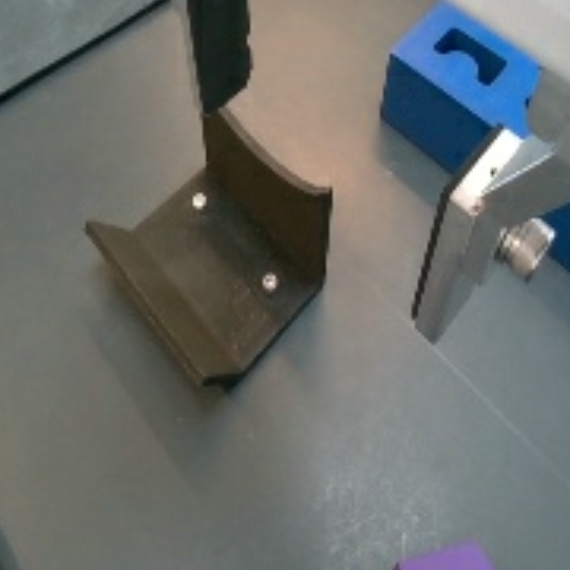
1. Where in the image do you see any fixture, and how far from the camera (in mm)? Answer "skip" if you can't see it.
(213, 267), 343 millimeters
2. Please report the distance between the lens and the spot at (292, 220).
323 millimeters
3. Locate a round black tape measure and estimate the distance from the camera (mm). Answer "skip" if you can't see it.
skip
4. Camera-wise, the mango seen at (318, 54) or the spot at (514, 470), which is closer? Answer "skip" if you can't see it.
skip
